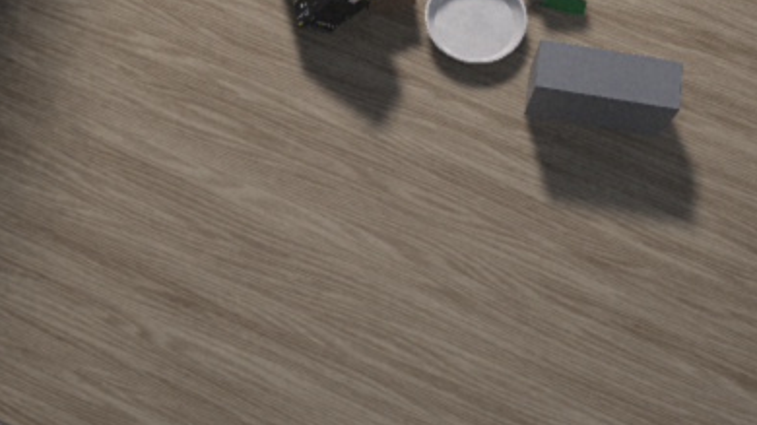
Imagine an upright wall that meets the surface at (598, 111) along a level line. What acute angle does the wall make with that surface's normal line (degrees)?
90
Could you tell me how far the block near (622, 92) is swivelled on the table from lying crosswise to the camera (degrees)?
10
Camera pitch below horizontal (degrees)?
75
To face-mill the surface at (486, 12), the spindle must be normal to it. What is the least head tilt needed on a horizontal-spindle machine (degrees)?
90
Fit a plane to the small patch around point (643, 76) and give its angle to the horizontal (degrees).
0
